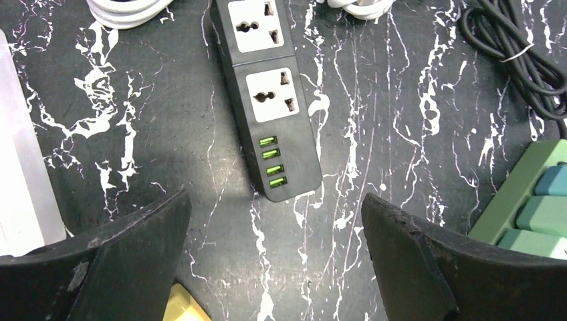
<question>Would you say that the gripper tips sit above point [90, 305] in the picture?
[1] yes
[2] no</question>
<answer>1</answer>
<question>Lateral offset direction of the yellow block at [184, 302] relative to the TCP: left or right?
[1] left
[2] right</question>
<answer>1</answer>
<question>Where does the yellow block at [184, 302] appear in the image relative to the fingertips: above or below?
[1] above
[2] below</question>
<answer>2</answer>
